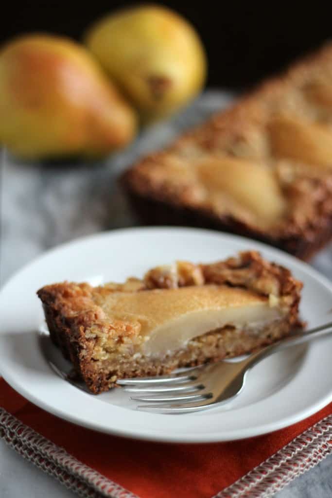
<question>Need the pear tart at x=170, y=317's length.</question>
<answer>10.6 centimeters.</answer>
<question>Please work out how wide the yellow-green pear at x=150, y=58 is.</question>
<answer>7.6 centimeters.</answer>
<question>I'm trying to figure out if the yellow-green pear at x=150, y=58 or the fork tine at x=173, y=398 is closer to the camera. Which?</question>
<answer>The fork tine.</answer>
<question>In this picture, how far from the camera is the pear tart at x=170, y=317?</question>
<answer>39.7 centimeters.</answer>
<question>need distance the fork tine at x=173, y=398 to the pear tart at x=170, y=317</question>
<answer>3.5 centimeters.</answer>
